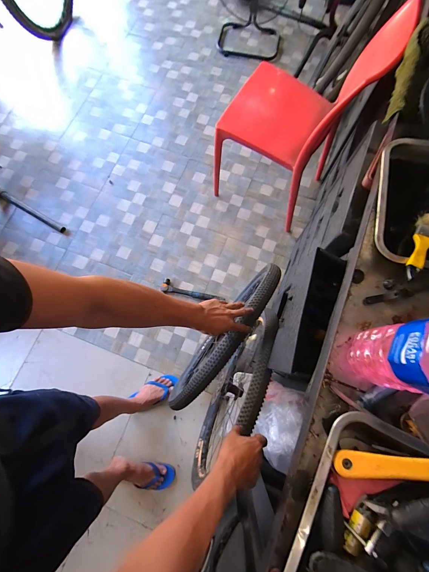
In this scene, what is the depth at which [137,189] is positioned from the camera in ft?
5.022

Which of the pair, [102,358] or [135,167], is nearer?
[102,358]

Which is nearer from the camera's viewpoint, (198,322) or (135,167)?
(198,322)

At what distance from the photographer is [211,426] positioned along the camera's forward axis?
1.017m

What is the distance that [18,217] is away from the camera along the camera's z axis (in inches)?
59.82

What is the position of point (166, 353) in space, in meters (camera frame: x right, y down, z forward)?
(-0.231, 0.335, 1.245)

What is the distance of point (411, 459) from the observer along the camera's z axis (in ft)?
0.983

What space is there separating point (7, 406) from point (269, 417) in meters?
0.756

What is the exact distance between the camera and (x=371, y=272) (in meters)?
0.465

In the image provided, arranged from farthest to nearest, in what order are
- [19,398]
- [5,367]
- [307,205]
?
1. [307,205]
2. [5,367]
3. [19,398]

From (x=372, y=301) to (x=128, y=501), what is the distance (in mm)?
1250

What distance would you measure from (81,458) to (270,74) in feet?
6.329

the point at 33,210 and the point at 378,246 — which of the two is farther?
the point at 33,210

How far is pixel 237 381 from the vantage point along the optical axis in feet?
3.426

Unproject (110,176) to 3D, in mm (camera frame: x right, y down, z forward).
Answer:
(-599, -637, 1526)

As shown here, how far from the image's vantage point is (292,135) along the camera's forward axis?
1394 millimetres

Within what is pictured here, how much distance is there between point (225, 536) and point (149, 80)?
2.469 meters

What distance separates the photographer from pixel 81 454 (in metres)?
1.117

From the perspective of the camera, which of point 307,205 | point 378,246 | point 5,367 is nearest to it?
point 378,246

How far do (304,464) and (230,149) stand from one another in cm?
159.5

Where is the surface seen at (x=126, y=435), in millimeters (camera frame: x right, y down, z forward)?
(-406, 697, 1166)

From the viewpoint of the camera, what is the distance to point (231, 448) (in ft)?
1.570

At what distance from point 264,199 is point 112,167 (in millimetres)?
929
